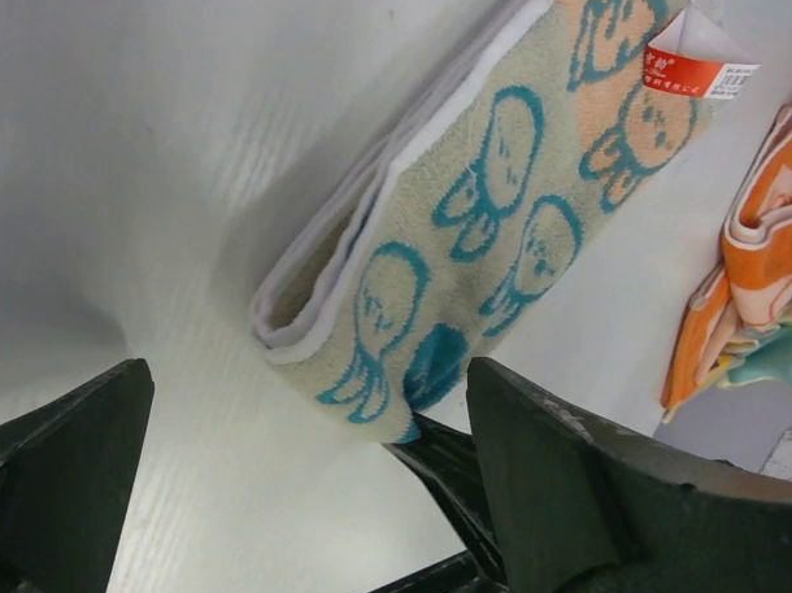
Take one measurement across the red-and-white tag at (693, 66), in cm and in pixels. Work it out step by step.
Actual size ≈ 3.4 cm
Edges: (669, 93), (725, 34)
Size in the image = sqrt((725 - 669)^2 + (93 - 34)^2) = 81 px
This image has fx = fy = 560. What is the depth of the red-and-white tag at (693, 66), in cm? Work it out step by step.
Depth = focal length * actual size / size in the image = 560 * 3.4 / 81 = 23.5 cm
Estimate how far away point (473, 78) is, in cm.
17.7
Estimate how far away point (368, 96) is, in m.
0.169
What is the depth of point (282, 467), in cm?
22.1
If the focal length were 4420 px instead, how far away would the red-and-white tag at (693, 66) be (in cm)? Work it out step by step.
Depth = focal length * actual size / size in the image = 4420 * 3.4 / 81 = 185.5 cm
